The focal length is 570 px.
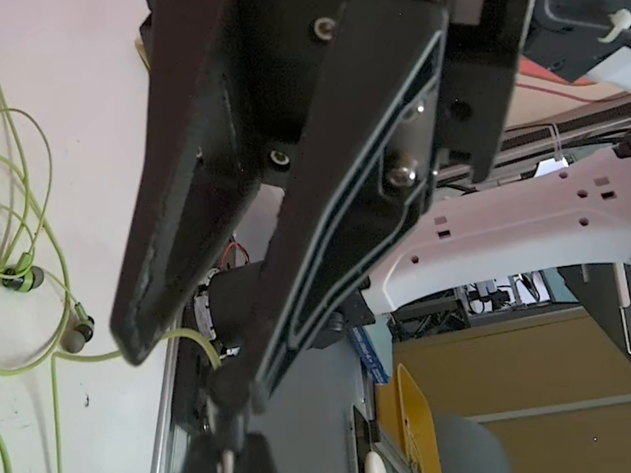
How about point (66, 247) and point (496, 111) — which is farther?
point (66, 247)

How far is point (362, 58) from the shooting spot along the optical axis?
0.12 m

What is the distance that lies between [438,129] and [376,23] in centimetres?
4.4

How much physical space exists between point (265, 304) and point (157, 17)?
0.225 ft

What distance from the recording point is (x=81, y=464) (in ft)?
1.07

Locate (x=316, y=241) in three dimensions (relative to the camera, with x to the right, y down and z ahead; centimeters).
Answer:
(-0.1, 0.0, 11.8)

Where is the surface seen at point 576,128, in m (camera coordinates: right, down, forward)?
(0.305, -0.129, 0.741)

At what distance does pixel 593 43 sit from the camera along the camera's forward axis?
24.8cm

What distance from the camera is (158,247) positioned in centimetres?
11.2

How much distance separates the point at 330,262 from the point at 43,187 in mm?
262

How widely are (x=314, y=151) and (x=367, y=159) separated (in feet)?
0.04

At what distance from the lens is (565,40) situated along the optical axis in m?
0.24

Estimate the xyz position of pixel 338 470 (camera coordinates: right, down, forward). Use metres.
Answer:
(0.019, 0.263, 0.767)

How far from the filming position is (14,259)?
302mm

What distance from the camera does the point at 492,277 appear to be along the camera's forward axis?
0.45 metres

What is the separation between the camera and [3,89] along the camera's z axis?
317 mm

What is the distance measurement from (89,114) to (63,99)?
27 millimetres

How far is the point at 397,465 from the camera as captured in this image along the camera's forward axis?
953mm

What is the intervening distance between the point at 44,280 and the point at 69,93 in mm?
135
